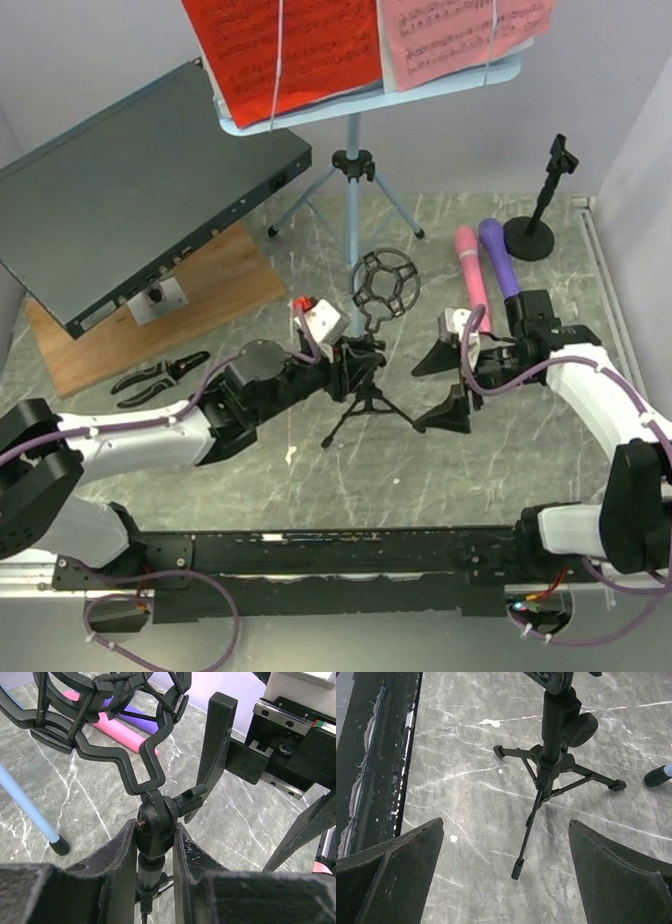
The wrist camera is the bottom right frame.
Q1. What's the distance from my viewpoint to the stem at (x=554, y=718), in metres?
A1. 0.146 m.

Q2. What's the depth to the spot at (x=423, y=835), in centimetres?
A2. 11.9 cm.

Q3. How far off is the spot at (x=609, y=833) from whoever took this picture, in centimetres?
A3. 26.1 cm.

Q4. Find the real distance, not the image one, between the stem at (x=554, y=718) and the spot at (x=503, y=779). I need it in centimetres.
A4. 16.5 cm.

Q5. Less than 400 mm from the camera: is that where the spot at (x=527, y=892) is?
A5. Yes.

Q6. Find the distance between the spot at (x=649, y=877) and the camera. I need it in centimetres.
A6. 5.9 cm.

